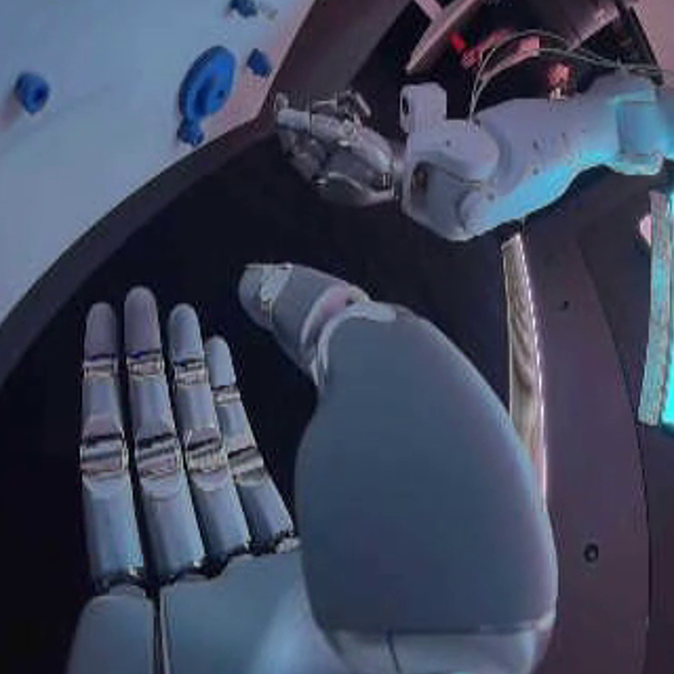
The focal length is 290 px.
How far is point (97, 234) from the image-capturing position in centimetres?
21.2

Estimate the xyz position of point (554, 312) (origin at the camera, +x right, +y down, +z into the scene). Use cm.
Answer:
(143.5, -17.0, 159.1)

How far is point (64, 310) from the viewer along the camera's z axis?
19.9 cm

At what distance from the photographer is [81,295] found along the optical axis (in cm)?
21.6

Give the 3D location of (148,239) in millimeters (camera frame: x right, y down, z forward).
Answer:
(-223, -102, 290)

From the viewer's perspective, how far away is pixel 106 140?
143 mm

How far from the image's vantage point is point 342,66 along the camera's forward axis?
20.06 inches

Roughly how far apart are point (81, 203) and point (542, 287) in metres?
2.354

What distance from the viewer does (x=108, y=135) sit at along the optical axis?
142 millimetres

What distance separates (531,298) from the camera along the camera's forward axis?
1.832m

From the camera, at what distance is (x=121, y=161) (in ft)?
0.567

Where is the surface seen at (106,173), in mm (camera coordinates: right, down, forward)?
(-173, -110, 164)

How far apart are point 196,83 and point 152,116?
4.2cm

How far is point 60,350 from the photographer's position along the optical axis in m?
0.191

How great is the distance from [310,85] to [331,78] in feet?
0.312
